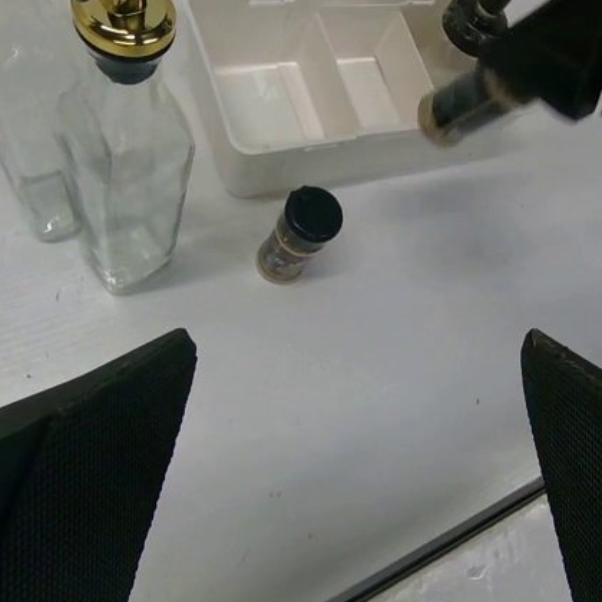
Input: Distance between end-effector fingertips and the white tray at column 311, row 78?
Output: 419 mm.
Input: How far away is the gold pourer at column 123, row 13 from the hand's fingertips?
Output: 138 mm.
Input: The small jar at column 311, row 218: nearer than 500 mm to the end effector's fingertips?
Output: Yes.
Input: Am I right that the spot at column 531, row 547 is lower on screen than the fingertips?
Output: Yes.
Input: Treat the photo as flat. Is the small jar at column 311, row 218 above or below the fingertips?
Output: Above.
